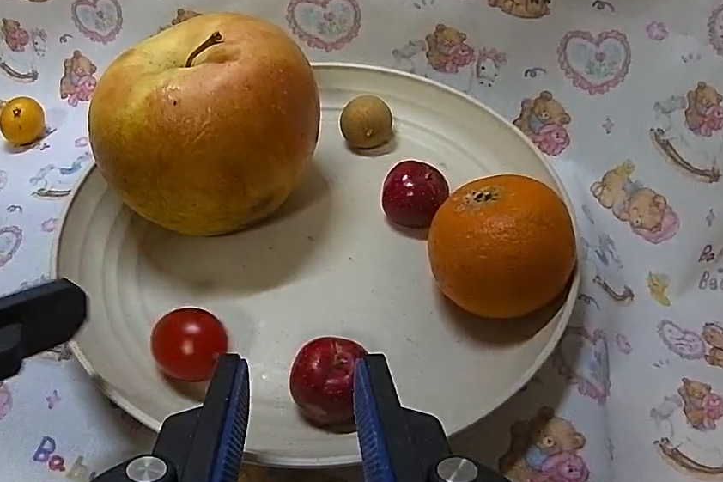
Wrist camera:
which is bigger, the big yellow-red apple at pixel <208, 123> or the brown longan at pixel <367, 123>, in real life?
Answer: The big yellow-red apple
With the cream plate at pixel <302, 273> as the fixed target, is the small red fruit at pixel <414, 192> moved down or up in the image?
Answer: Down
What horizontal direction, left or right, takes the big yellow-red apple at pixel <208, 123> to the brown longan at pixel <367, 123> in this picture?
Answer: Right
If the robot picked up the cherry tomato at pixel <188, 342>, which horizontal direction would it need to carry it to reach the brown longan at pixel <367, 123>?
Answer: Right
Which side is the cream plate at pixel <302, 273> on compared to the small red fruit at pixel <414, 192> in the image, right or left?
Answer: Left
